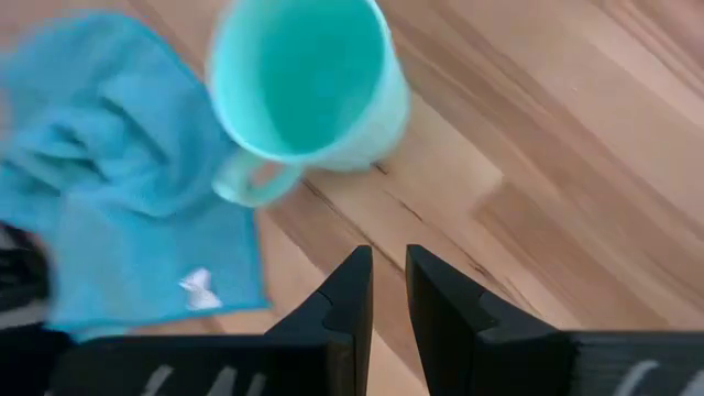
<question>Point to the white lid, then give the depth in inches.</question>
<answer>Not in view.</answer>
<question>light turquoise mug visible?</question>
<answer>Yes.</answer>
